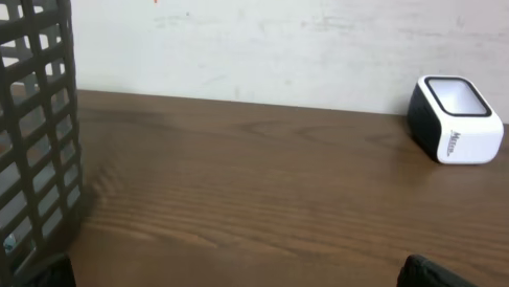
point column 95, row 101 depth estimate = 58.7 cm.
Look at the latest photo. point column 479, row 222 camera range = 38.0 cm.
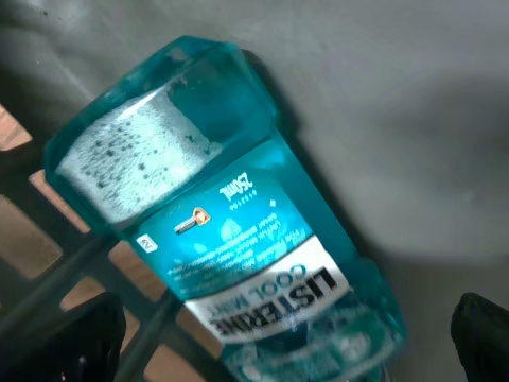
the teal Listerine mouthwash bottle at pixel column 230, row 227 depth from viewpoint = 11.4 cm.
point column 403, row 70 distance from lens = 11.3 cm.
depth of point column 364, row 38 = 11.1 cm.
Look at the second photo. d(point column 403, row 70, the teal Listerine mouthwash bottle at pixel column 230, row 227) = 7.9 cm.
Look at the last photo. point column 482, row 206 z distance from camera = 12.8 cm.
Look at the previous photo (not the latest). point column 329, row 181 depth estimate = 42.5 cm.
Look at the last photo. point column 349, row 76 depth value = 11.7 cm.
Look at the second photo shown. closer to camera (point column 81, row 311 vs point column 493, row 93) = Point column 81, row 311.
